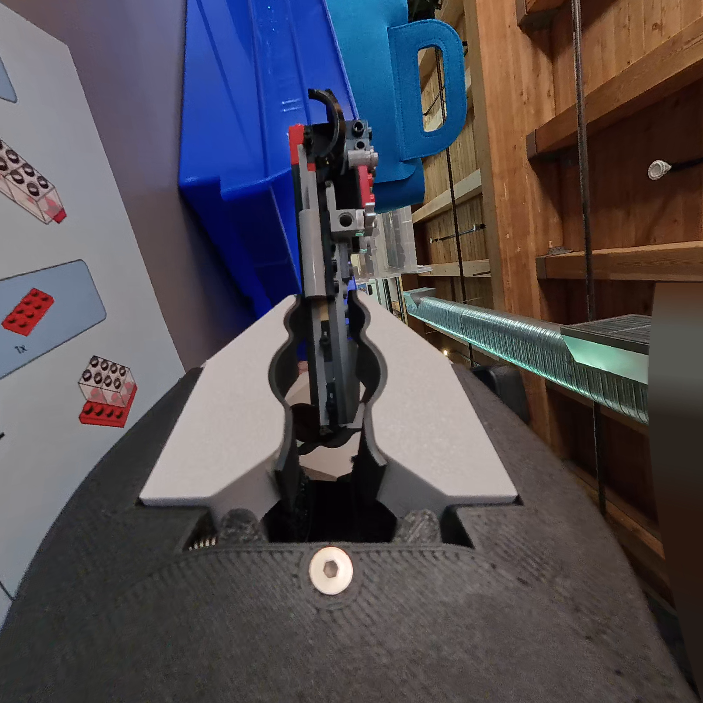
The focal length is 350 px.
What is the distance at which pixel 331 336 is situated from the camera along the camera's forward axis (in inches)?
5.26

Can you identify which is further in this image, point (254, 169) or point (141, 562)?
point (254, 169)

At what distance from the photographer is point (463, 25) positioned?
4.76 metres

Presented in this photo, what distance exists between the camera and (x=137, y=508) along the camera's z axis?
0.06 metres

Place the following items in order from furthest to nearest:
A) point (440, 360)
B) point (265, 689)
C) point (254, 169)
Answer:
point (254, 169) > point (440, 360) > point (265, 689)

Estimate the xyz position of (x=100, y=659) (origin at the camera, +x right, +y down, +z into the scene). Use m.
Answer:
(-0.031, 0.037, 0.043)

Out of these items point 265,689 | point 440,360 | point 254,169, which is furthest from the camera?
point 254,169

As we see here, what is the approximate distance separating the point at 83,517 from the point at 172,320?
0.11 meters

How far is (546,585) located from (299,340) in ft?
0.31

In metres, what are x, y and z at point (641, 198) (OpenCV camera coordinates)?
(2.248, -1.220, 2.843)

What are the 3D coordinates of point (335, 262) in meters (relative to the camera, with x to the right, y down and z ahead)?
(-0.007, -0.035, 0.132)

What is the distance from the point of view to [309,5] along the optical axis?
0.729ft

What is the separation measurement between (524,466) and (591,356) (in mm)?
2633

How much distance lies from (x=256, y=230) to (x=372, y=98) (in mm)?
449

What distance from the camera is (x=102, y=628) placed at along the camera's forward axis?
0.04 meters

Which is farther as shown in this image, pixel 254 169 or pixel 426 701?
pixel 254 169

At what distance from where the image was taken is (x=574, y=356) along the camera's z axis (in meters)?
2.46

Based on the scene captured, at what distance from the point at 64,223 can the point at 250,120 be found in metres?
0.14

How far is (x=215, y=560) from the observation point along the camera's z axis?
0.05m

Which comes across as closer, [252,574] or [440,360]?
[252,574]

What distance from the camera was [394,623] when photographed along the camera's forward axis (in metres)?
0.05

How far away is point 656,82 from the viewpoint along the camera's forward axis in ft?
7.35

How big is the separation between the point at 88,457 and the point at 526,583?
0.10m
